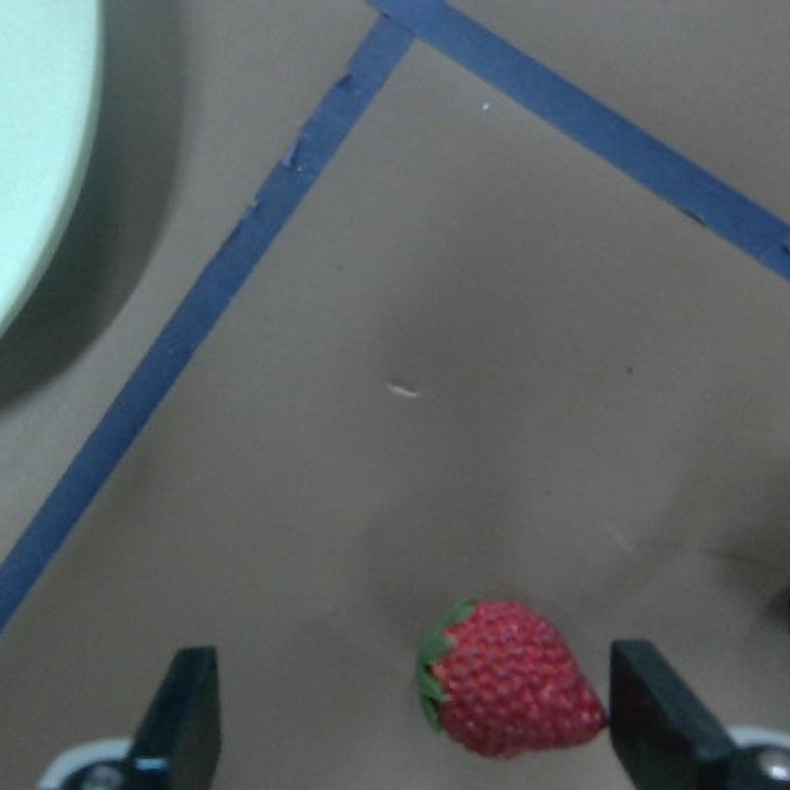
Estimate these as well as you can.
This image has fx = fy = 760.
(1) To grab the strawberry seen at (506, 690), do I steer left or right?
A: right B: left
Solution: A: right
